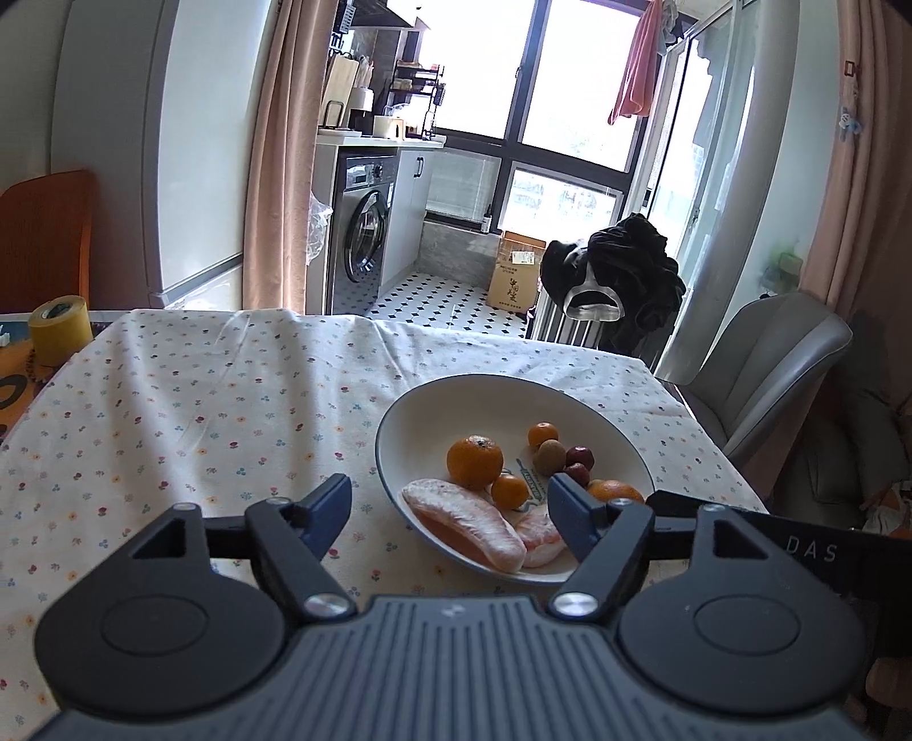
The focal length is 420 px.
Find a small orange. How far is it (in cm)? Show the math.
Pixel: (473, 459)
Opposite edges: (448, 471), (502, 453)
Span in the image = √((502 - 448)² + (471 - 453)²) = 57 px
Physical span ≈ 3.9 cm
Distance = focal length · physical span / span in the image = 420 · 3.9 / 57 = 28.7 cm
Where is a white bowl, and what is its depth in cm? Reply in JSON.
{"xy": [444, 410], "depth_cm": 34.1}
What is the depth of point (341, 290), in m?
1.778
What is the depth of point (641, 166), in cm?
217.5
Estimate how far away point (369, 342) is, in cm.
45.7
